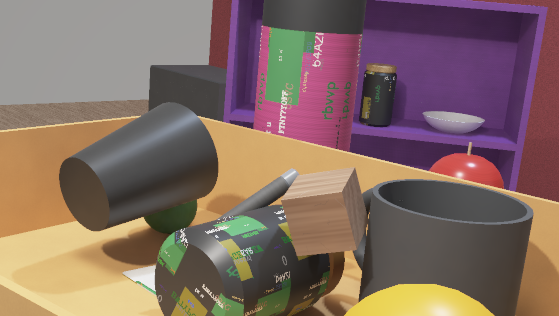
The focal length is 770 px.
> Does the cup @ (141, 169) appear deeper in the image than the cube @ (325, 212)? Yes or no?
yes
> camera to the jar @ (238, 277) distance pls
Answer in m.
about 0.358 m
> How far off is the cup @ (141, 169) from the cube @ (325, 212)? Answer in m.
about 0.134 m
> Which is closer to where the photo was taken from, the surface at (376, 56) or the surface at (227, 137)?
the surface at (227, 137)
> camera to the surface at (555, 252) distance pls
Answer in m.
about 0.442 m
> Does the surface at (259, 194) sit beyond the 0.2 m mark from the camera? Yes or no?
yes
